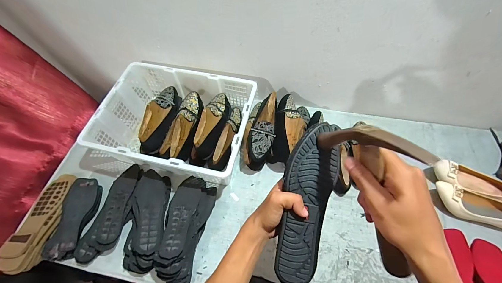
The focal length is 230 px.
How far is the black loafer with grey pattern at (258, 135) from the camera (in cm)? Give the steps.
Edges: (275, 92), (247, 167)
Actual size ≈ 26.2 cm
Size in the image = √((275 − 247)² + (167 − 92)²) = 80 px
Depth = focal length × actual size ÷ size in the image = 230 × 26.2 ÷ 80 = 75.3 cm
